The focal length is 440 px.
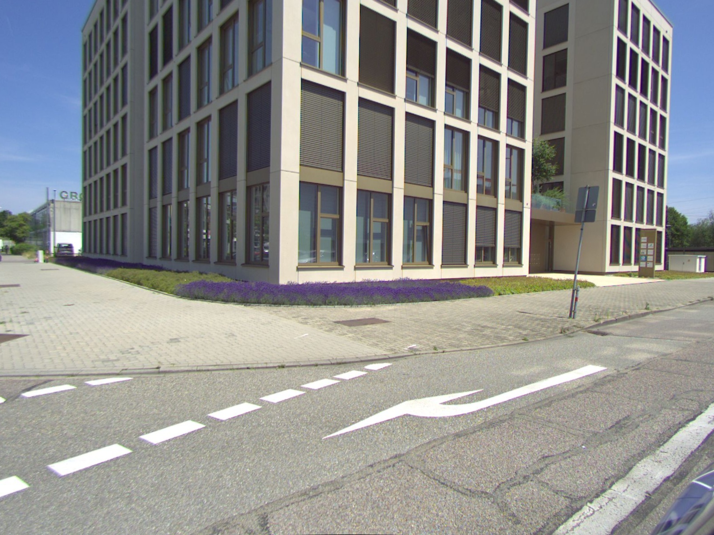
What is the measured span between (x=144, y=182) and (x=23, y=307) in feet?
62.7

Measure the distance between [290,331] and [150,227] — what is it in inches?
878

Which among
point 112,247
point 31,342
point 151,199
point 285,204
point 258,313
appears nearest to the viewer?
point 31,342

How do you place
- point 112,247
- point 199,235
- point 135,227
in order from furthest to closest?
point 112,247 > point 135,227 > point 199,235

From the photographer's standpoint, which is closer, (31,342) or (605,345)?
(31,342)

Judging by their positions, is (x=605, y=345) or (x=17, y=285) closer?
(x=605, y=345)

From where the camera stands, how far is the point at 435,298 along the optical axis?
14504 millimetres

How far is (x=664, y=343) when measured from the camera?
8.58 m

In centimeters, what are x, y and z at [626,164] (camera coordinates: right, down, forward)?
(2156, -790, 3568)

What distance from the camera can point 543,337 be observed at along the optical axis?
9484mm

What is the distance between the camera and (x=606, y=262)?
34175mm

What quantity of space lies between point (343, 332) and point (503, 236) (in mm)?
17857

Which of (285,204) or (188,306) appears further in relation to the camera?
(285,204)

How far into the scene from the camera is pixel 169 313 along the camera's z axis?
1023 cm

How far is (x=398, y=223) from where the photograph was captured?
19.0 m

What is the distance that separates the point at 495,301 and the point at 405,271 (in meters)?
5.20

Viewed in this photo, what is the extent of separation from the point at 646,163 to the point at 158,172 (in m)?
39.6

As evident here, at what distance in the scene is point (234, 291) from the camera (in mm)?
12140

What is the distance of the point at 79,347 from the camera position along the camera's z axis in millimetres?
7111

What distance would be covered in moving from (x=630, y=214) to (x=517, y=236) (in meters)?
17.8

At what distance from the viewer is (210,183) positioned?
1980 cm

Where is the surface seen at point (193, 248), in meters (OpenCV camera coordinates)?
(-8.01, -0.90, 21.52)

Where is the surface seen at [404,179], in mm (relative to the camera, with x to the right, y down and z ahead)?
(2051, -3684, 19209)
